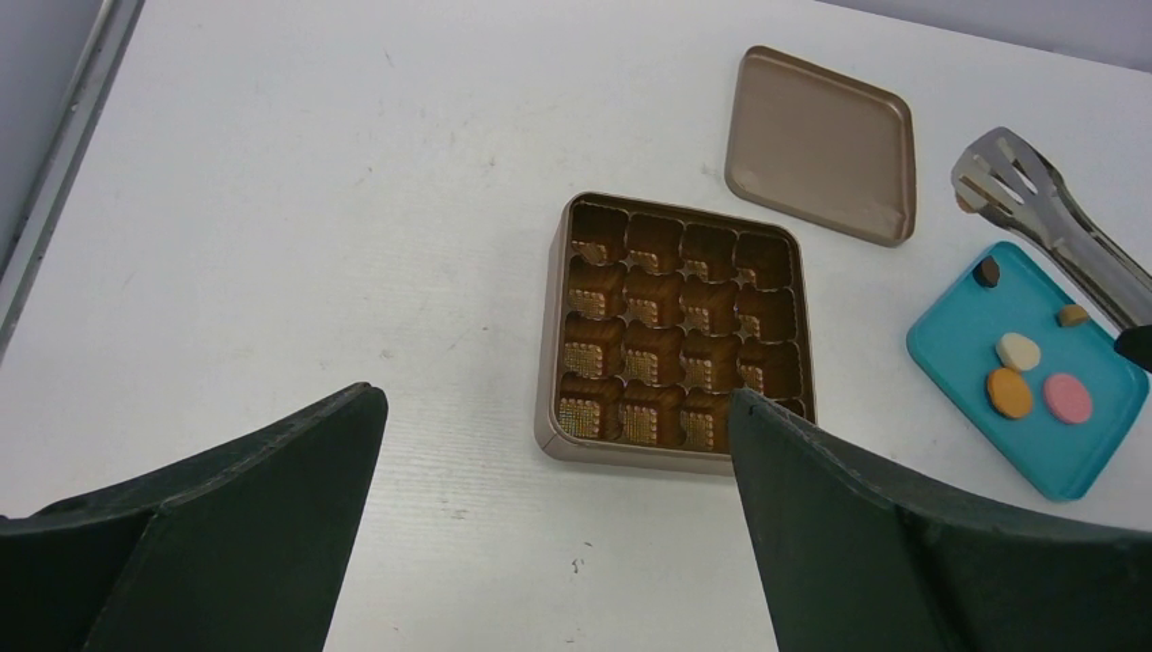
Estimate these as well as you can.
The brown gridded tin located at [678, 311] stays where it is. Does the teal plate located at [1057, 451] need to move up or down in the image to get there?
up
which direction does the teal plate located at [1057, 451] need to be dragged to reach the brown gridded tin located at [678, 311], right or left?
left
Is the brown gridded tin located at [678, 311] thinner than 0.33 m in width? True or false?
true
